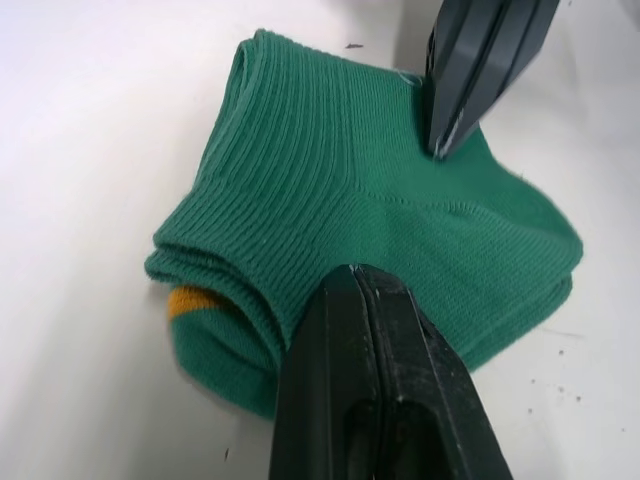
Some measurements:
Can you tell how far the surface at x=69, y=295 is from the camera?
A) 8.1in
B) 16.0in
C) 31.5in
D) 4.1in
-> D) 4.1in
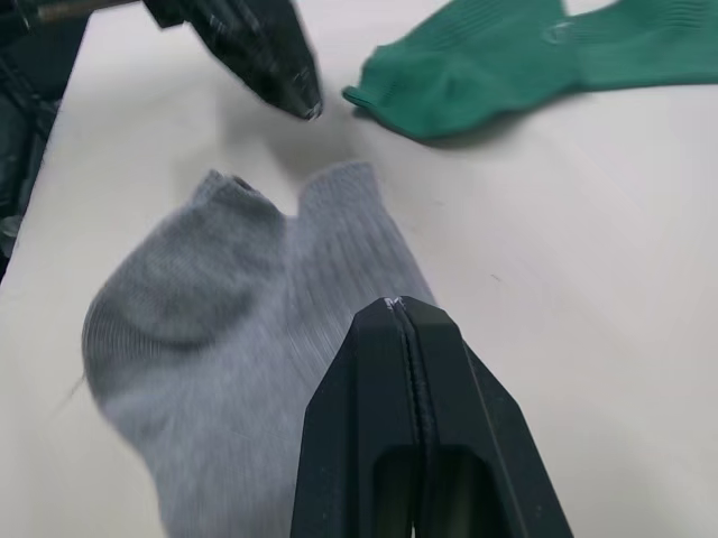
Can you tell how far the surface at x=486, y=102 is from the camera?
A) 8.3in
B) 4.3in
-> A) 8.3in
